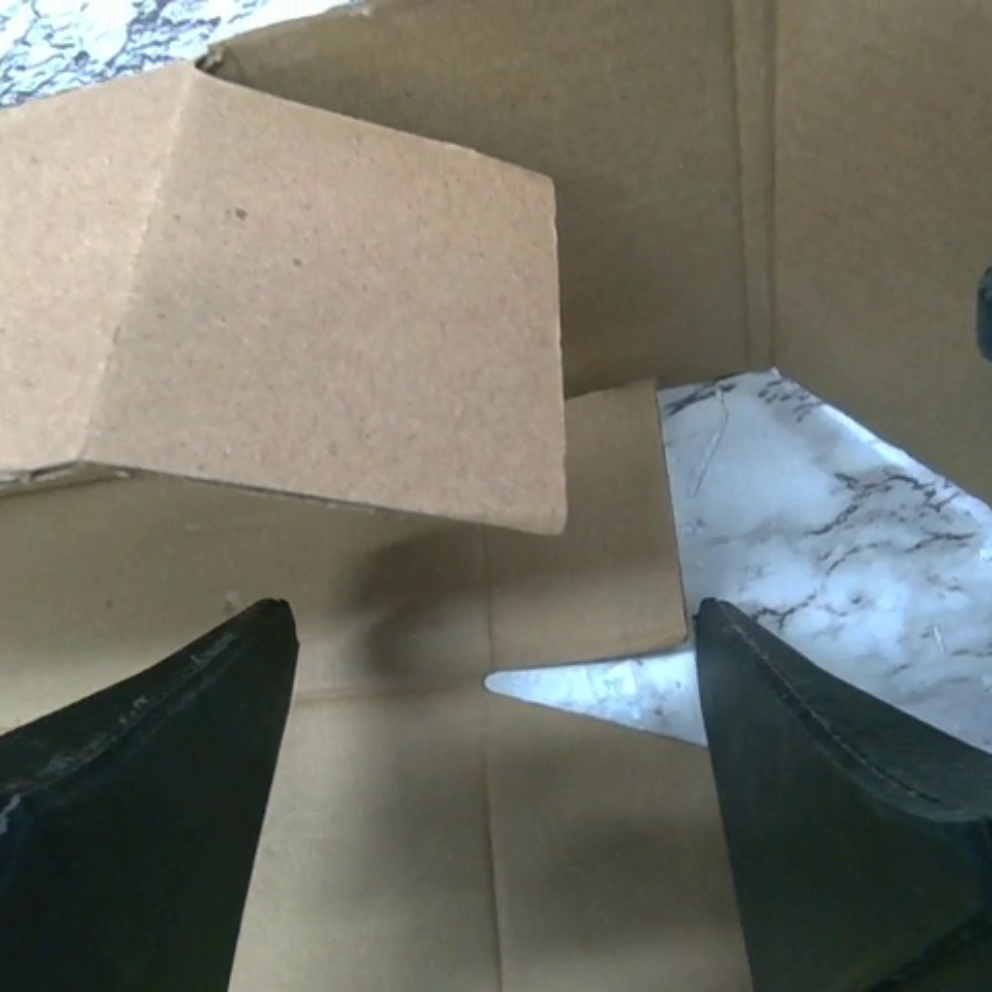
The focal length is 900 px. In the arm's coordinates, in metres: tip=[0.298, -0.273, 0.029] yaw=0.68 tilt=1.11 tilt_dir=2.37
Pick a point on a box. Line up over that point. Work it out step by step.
Box: at (195, 288)
Going straight down, the gripper lands at: (491, 619)
Offset right in the picture ≈ -0.004 m
Offset up in the picture ≈ 0.022 m
Picture right, in the arm's axes = (cos(yaw), sin(yaw)) = (cos(0.68), sin(0.68)) = (0.778, 0.629)
Picture up, in the arm's axes = (-sin(yaw), cos(yaw)) = (-0.629, 0.778)
Move = offset right × picture right + offset up × picture up = -0.004 × (0.778, 0.629) + 0.022 × (-0.629, 0.778) = (-0.017, 0.015) m
New position = tip + move = (0.298, -0.273) + (-0.017, 0.015) = (0.281, -0.258) m
Length of the move = √((-0.017)² + 0.015²) = 0.023 m
Lined up to begin with (within 0.02 m)? 0.023 ≥ 0.02, so no
